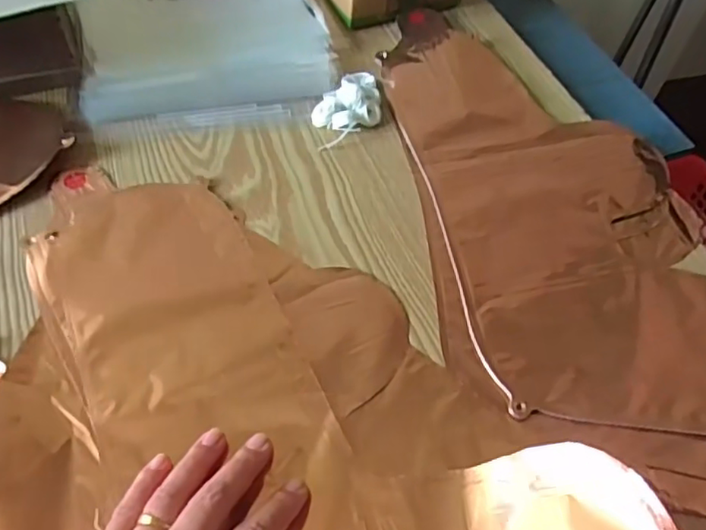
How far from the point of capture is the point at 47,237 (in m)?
0.422

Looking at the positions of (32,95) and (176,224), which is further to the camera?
(32,95)

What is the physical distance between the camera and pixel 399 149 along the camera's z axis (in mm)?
491

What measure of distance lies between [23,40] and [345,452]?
40.1 cm

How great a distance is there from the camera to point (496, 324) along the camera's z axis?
1.296 ft

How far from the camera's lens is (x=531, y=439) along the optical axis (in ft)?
1.151

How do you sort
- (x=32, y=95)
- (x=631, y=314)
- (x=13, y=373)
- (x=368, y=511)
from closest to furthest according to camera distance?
(x=368, y=511) → (x=13, y=373) → (x=631, y=314) → (x=32, y=95)

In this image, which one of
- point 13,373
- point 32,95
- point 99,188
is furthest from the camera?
point 32,95

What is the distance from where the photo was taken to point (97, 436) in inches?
13.44

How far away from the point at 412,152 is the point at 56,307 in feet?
0.932

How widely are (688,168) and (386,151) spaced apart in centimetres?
61.5

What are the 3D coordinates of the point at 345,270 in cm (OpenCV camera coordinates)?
(-0.5, 0.4, 41.9)

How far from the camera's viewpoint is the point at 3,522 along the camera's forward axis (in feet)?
1.014

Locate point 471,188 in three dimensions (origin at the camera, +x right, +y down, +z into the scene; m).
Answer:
(0.091, -0.059, 0.467)

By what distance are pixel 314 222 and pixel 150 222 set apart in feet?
0.383

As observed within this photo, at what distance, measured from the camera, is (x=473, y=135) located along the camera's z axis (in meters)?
0.500

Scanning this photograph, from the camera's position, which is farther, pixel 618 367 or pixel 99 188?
pixel 99 188

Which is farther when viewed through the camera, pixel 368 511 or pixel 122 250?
pixel 122 250

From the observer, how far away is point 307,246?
0.430 metres

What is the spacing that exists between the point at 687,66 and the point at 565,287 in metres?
2.038

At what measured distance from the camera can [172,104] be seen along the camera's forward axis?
51.0 cm

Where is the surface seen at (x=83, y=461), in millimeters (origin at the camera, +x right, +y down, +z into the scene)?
(-147, 107, 332)

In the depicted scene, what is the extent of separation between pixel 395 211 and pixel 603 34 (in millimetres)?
1018
